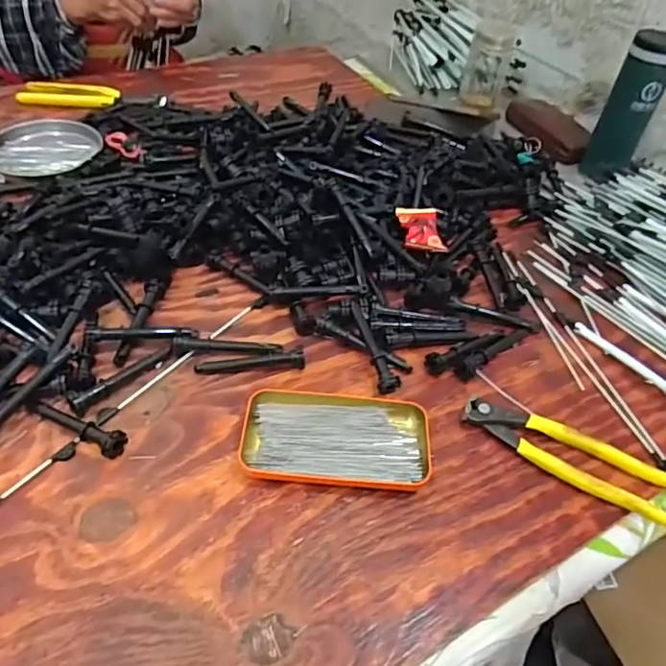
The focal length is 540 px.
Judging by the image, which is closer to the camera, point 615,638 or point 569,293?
point 569,293

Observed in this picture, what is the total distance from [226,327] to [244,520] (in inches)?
7.73

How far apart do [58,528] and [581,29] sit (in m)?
1.009

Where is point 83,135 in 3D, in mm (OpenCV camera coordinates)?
(-330, -260, 711)

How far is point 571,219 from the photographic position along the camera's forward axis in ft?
2.192

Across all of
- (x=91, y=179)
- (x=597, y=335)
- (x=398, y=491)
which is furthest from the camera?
(x=91, y=179)

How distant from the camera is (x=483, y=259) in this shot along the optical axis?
0.592 metres

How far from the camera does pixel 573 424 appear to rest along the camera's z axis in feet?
1.536

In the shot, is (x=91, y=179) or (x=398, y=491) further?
(x=91, y=179)

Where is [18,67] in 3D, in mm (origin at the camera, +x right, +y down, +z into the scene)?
(-598, -505, 1026)

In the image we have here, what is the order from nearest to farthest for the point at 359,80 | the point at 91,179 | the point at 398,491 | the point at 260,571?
1. the point at 260,571
2. the point at 398,491
3. the point at 91,179
4. the point at 359,80

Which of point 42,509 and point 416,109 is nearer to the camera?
point 42,509

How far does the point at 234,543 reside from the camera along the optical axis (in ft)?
1.233

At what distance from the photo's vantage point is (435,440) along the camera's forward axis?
0.447 m

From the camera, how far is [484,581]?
372 mm

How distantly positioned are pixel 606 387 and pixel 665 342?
0.100 metres

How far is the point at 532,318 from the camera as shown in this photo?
0.558 m

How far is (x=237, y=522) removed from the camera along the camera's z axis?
386mm

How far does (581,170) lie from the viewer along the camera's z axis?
80.2cm

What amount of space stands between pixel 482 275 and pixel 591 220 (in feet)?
0.574

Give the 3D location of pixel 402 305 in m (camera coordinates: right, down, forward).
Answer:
(0.071, -0.028, 0.549)

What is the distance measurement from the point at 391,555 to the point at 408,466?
2.62 inches

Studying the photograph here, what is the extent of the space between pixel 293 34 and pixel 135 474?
5.591 ft
